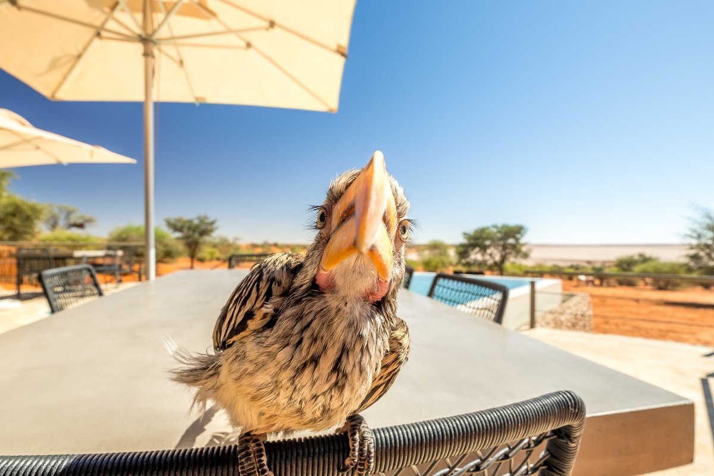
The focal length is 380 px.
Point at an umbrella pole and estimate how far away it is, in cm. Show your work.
Position in the image: (147, 156)
Endpoints: (147, 2), (150, 280)
Apparent span = √((150 - 147)² + (280 - 2)²) = 278 px
Real span ≈ 185.0 cm
Depth = focal length × real span / apparent span = 380 × 185.0 / 278 = 252.9 cm
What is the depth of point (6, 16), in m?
2.026
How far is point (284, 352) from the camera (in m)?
0.449
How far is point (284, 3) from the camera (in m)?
2.047
